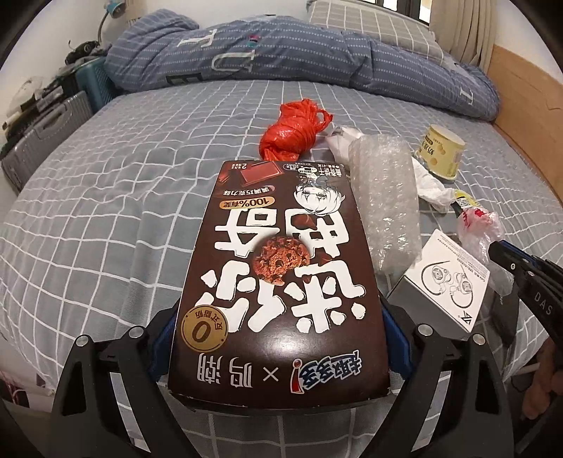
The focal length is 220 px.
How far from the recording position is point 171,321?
0.262 feet

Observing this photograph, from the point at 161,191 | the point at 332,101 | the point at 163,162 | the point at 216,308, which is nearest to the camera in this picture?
the point at 216,308

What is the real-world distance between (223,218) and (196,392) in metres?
0.087

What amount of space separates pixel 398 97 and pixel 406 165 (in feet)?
2.277

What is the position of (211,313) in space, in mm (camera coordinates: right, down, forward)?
(-28, 34, 83)

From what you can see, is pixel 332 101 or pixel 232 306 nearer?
pixel 232 306

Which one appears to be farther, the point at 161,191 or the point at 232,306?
the point at 161,191

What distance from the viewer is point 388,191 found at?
15.6 centimetres

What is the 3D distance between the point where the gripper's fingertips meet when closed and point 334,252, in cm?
4.5

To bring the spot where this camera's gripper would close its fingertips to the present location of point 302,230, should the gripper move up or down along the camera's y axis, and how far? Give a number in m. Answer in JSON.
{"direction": "up", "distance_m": 0.035}

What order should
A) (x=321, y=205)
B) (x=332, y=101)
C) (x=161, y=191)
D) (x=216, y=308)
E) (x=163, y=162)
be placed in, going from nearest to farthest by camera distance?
(x=216, y=308) < (x=321, y=205) < (x=161, y=191) < (x=163, y=162) < (x=332, y=101)

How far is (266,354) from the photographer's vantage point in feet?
0.238

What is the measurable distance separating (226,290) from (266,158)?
0.166 meters

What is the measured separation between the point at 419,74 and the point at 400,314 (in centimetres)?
87.3

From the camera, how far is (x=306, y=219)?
0.116m

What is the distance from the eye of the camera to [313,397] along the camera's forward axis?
0.201ft

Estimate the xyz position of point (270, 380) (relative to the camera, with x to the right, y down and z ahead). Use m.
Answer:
(-0.003, 0.055, 0.066)

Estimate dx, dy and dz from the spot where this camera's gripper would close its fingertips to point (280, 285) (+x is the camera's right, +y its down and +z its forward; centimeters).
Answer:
(0.1, -1.1, -3.8)

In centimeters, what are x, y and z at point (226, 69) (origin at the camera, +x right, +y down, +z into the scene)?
(-18.4, -55.7, 58.1)

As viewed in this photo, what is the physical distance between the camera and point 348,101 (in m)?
0.502

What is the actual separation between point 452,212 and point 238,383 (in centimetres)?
30.9

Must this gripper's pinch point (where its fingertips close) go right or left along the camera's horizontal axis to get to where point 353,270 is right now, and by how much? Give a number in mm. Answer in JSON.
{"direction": "right", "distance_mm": 35}

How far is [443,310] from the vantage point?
0.349ft

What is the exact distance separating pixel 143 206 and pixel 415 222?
0.256 m

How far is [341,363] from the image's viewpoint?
7.0 cm

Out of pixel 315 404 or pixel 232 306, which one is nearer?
pixel 315 404

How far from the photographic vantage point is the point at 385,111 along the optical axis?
487 mm
